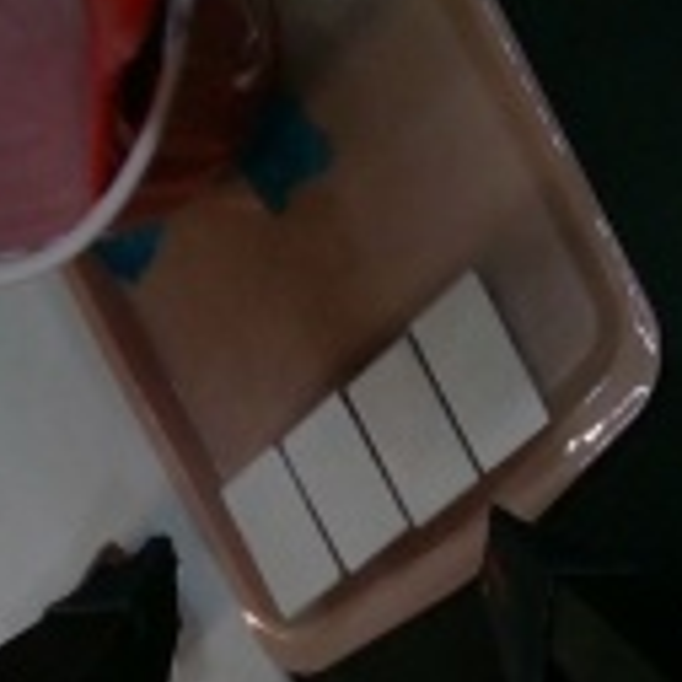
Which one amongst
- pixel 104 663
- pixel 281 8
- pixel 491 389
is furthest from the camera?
pixel 281 8

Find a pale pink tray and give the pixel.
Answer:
(502,185)

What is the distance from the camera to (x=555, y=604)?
11.5cm

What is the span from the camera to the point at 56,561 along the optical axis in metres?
0.312

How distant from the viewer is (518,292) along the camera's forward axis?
0.871ft

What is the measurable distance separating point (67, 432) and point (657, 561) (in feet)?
0.676

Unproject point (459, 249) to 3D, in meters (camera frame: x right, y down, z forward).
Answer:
(0.036, -0.021, 0.269)

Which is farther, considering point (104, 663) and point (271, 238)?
point (271, 238)

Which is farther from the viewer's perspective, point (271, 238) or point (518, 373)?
point (271, 238)

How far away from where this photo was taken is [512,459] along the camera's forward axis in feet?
0.863

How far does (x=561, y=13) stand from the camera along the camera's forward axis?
0.260 metres

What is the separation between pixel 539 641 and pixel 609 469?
151 mm

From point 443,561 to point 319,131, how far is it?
0.363 feet

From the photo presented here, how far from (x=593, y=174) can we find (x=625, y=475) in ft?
0.226

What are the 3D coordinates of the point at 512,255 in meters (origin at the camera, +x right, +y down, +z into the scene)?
(0.052, -0.019, 0.265)

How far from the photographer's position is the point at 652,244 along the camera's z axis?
257 millimetres

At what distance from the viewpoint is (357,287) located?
27.8cm

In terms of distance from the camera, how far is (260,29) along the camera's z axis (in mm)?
251
